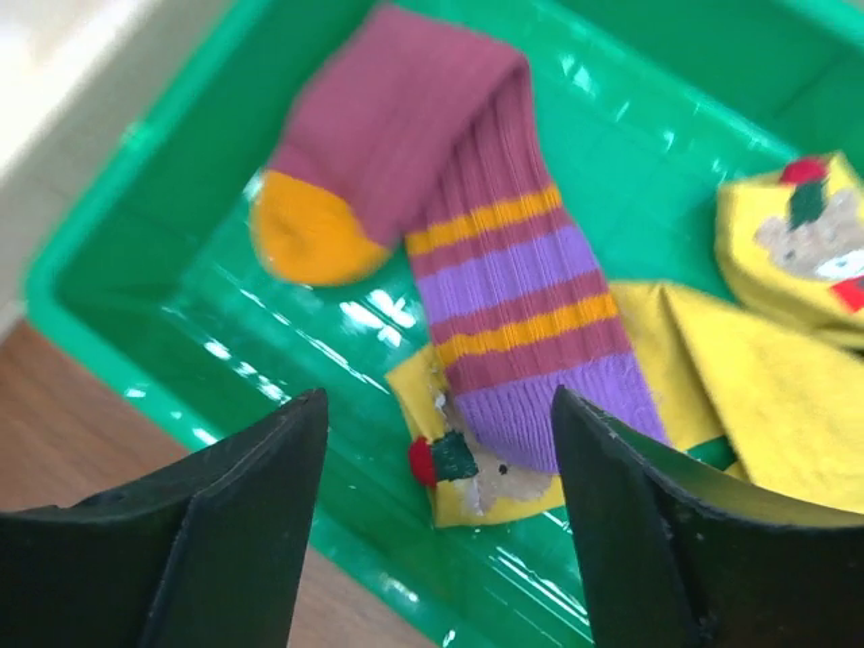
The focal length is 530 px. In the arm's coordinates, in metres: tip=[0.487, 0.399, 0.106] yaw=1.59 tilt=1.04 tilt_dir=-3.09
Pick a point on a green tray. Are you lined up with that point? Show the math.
Green tray: at (648, 135)
Where the gripper would land if lowered vertically: (448, 403)
Gap right in the image ≈ 0.087 m
Gap up in the image ≈ 0.115 m
Image right, in the arm's axes = (cos(yaw), sin(yaw)) = (cos(1.59), sin(1.59)) = (-0.019, 1.000)
Image up, in the arm's axes = (-sin(yaw), cos(yaw)) = (-1.000, -0.019)
Move = gap right * image right + gap up * image up = 0.087 * (-0.019, 1.000) + 0.115 * (-1.000, -0.019) = (-0.117, 0.085) m
Goal = tip + move = (0.487, 0.399) + (-0.117, 0.085) = (0.370, 0.484) m
Length of the move = sqrt((-0.117)^2 + 0.085^2) = 0.145 m
Lined up (within 0.02 m)? 0.145 >= 0.02, so no
